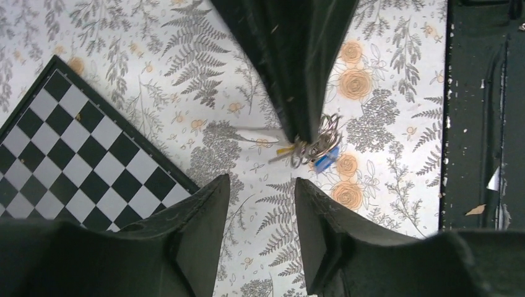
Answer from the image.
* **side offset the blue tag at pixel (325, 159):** 8.3 cm to the right
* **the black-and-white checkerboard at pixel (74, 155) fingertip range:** 35.7 cm
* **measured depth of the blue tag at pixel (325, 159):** 35.0 cm
